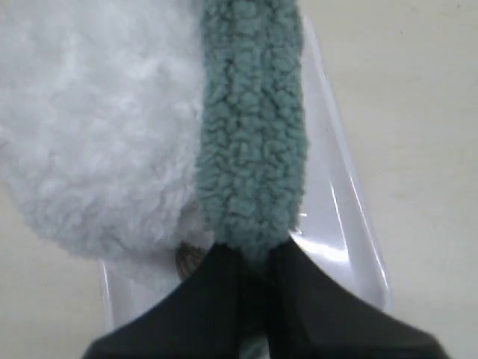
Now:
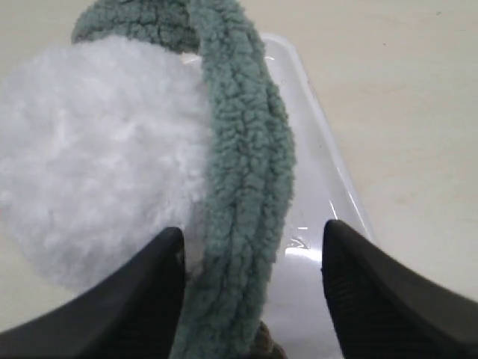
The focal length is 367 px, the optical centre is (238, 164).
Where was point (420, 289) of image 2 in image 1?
on the gripper
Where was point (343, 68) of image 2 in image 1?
[359, 52]
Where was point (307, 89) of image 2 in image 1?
[320, 70]
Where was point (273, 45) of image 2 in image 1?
hidden
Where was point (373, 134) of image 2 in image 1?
[383, 126]
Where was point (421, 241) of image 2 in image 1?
[418, 239]
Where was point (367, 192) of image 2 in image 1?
[370, 184]
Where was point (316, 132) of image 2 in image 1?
[325, 116]
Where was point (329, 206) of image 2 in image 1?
[330, 195]
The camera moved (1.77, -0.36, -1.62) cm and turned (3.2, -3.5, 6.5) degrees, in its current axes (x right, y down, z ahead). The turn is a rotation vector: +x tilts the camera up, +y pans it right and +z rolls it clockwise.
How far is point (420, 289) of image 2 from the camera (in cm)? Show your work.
Same point in image 1: it moves with the camera, so can't triangulate
Depth by eye ≈ 7.4 cm
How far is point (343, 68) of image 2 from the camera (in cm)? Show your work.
Same point in image 1: (359, 52)
Lens distortion: small
Corrected for the turn = (359, 52) rotated by (-3.2, 3.5, -6.5) degrees = (370, 58)
Parallax in x = 370 - 343 = 27 px
Pixels from centre = 370 - 238 = 132 px
Depth = (focal length · move right - pixels from centre · move ahead) / parallax = (367 · 1.77 - 132 · (-1.62)) / 27 = (649.59 - (-213.84)) / 27 = 863.43 / 27 = 32.0 cm
